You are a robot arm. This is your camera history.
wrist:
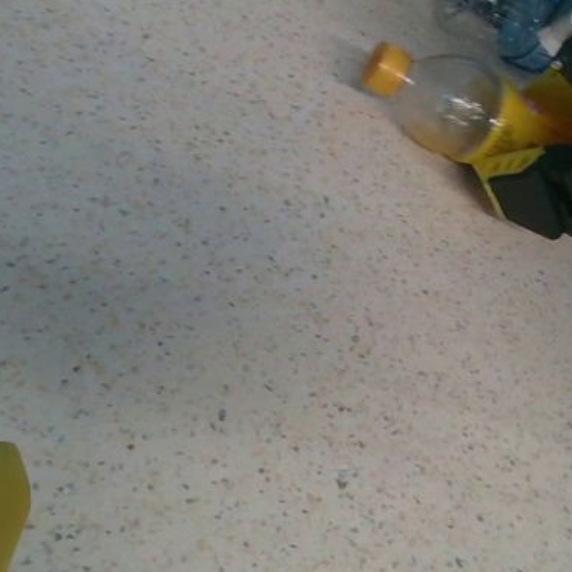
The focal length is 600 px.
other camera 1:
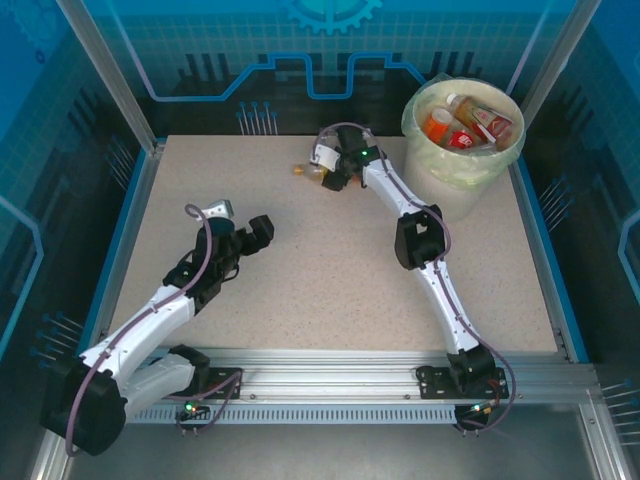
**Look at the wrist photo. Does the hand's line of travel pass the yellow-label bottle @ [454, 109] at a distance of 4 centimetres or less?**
no

